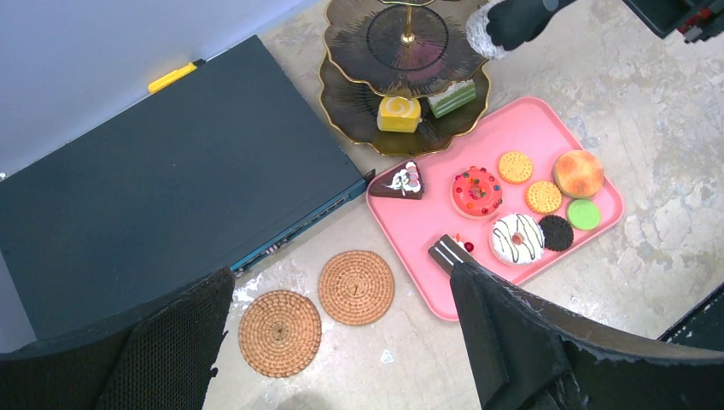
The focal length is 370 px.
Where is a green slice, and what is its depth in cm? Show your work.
Position in the image: (584, 213)
Edges: (567, 214), (600, 214)
Apparent size = 600 − 567 = 33 px
Actual size ≈ 4.4 cm
Distance = focal length × actual size ÷ apparent size = 370 × 4.4 ÷ 33 = 49.3 cm
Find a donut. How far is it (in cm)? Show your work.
Position in the image: (475, 192)
Edges: (463, 173), (488, 215)
Apparent size = √((488 − 463)² + (215 − 173)²) = 49 px
Actual size ≈ 6.4 cm
Distance = focal length × actual size ÷ apparent size = 370 × 6.4 ÷ 49 = 48.3 cm
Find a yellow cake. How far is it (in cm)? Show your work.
Position in the image: (398, 114)
Edges: (377, 114), (420, 114)
Apparent size = 420 − 377 = 43 px
Actual size ≈ 5.8 cm
Distance = focal length × actual size ÷ apparent size = 370 × 5.8 ÷ 43 = 49.9 cm
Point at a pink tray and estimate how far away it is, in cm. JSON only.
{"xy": [523, 127], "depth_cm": 53.5}
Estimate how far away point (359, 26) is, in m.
0.450
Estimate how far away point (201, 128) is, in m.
0.513
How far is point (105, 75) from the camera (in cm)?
53.8
